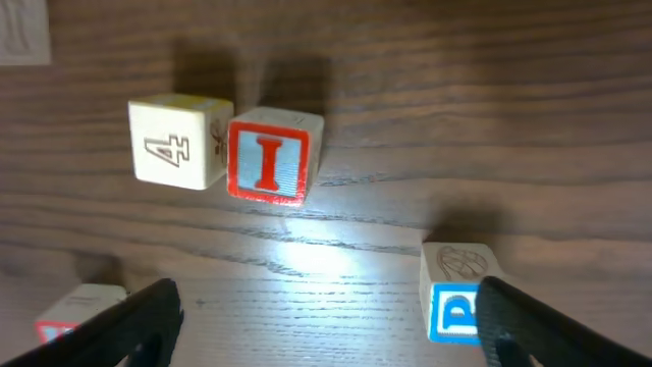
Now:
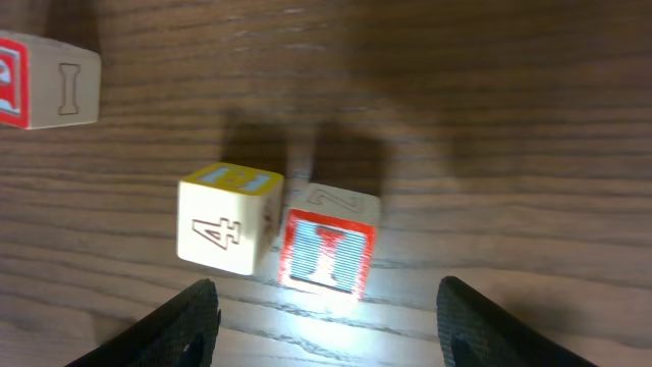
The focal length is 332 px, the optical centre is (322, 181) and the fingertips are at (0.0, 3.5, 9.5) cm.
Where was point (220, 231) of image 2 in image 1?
[171, 149]
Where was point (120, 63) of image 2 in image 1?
out of view
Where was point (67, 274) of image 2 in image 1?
[46, 217]
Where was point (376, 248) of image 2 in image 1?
[325, 166]
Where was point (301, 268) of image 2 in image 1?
[246, 178]
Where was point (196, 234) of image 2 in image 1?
[149, 154]
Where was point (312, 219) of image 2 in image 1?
[251, 129]
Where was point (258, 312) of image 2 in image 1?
[224, 238]
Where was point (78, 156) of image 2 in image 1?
[38, 98]
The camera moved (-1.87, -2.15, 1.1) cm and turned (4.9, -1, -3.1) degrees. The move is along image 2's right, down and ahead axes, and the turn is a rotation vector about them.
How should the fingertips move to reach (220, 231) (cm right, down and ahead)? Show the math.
Match in image 1: (171, 149)
Lens distortion: small
Corrected for the turn = (171, 149) rotated by (-4.9, 1, 3.1) degrees = (180, 170)
Parallax in y = 170 - 231 = -61 px
Pixels from centre = 170 - 181 = -11 px
Depth = (focal length · move down - pixels from centre · move ahead) / parallax = (332 · (-2.15) - (-11) · 1.1) / (-61) = (-713.8 - (-12.1)) / (-61) = -701.7 / (-61) = 11.5 cm
Right of the camera = (x - centre x) · depth / focal length = (220 - 322) · 11.5 / 332 = -3.5 cm
Down from the camera = (y - centre y) · depth / focal length = (231 - 181) · 11.5 / 332 = 1.7 cm
From the fingertips = (right, down, depth) - fingertips = (-3.5, 1.7, 11.5) - (0.0, 3.5, 9.5) = (-3.5, -1.8, 2.0) cm
Between the fingers? no
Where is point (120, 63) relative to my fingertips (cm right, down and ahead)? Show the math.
Match in image 1: out of view, so can't triangulate
Depth ≈ 13.8 cm
Right of the camera = (x - centre x) · depth / focal length = (120 - 322) · 13.8 / 332 = -8.4 cm
Down from the camera = (y - centre y) · depth / focal length = (63 - 181) · 13.8 / 332 = -4.9 cm
From the fingertips = (right, down, depth) - fingertips = (-8.4, -4.9, 13.8) - (0.0, 3.5, 9.5) = (-8.4, -8.4, 4.3) cm
Between the fingers? no
